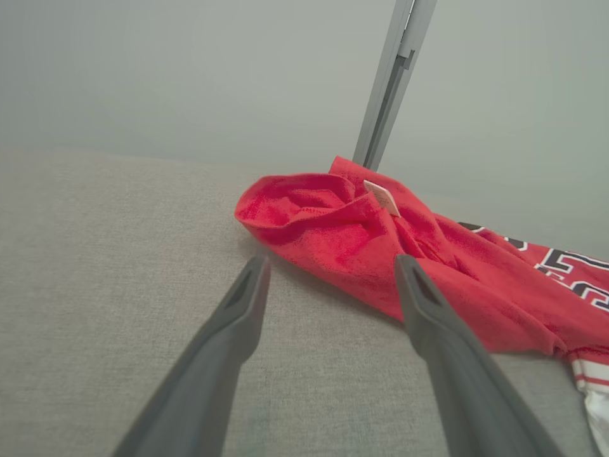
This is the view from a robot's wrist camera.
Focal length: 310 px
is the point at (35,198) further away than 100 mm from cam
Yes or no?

yes

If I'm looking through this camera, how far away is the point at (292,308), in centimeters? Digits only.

20.8

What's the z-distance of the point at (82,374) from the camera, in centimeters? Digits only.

16.0

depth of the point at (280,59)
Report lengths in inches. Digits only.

22.4

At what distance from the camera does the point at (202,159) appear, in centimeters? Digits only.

66.8

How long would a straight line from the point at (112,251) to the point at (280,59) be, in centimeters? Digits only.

47.4

